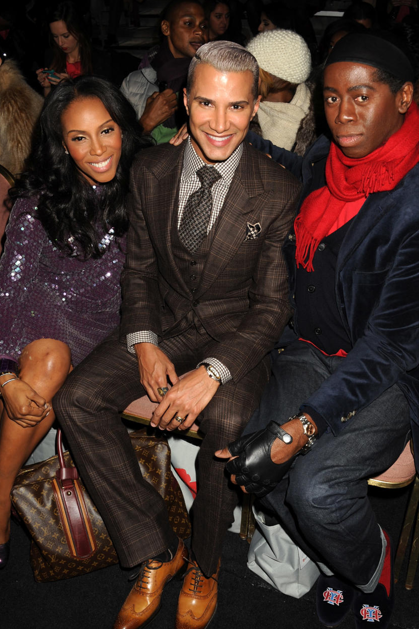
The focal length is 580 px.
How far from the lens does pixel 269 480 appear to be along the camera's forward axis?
71.6 inches

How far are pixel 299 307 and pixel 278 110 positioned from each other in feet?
4.39

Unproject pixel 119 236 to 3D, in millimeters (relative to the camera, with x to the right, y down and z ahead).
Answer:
(-363, -314, 2367)

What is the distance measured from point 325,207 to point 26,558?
1840 mm

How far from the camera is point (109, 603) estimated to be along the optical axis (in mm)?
2207

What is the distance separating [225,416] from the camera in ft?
6.55

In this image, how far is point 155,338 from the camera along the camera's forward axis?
7.32ft

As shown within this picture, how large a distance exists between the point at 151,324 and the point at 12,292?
0.55m

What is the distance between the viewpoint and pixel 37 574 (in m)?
2.21

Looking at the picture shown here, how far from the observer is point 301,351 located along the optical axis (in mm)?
2246

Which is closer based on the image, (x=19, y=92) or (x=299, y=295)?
(x=299, y=295)

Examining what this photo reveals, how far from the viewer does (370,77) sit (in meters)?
1.82

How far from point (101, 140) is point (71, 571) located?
1638 millimetres

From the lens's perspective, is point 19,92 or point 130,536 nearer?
point 130,536

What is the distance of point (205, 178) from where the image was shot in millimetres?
2119

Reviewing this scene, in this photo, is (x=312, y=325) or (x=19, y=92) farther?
(x=19, y=92)

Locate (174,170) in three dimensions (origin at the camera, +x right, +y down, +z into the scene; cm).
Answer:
(-13, -53, 217)

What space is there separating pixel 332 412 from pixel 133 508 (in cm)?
79

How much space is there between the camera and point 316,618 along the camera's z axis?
2.18 metres

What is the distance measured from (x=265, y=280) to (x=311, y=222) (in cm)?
27

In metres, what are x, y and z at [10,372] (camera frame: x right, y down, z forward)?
(-0.75, 0.22, 2.18)
